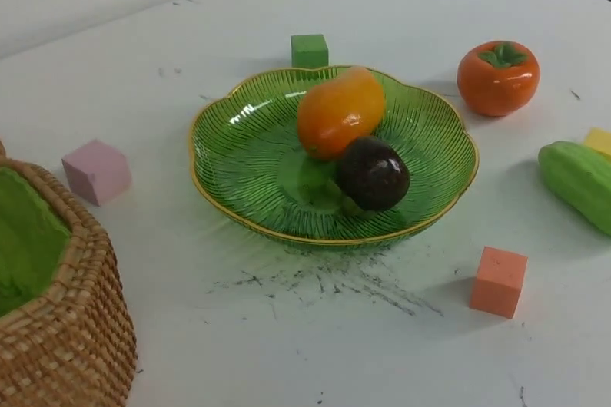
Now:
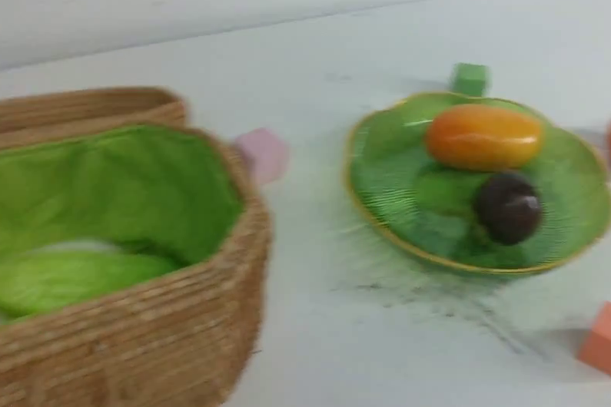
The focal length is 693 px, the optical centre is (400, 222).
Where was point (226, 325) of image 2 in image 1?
[86, 355]
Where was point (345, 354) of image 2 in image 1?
[233, 355]
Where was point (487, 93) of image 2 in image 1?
[328, 61]
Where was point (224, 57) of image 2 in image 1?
[46, 72]
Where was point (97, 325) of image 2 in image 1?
out of view
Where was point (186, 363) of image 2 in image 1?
[51, 405]
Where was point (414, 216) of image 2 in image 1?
[280, 200]
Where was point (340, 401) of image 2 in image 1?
[236, 404]
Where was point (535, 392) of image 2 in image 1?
[431, 347]
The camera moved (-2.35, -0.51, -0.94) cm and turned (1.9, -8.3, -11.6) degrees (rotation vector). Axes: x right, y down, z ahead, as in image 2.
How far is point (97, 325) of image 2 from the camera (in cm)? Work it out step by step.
In image 1: out of view, so can't triangulate
Depth ≈ 34.7 cm
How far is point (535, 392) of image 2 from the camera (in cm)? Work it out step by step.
In image 1: (431, 347)
Lens distortion: small
With the camera's turn undone = (431, 347) rotated by (-1.9, 8.3, 11.6) degrees = (504, 387)
Parallax in x = 504 − 535 = -31 px
Pixels from centre = 504 − 400 = 104 px
Depth = (focal length × move right − pixels from centre × move ahead) ÷ parallax = (693 × (-2.35) − 104 × (-0.94)) ÷ (-31) = (-1628.55 − (-97.76)) ÷ (-31) = -1530.79 ÷ (-31) = 49.4 cm
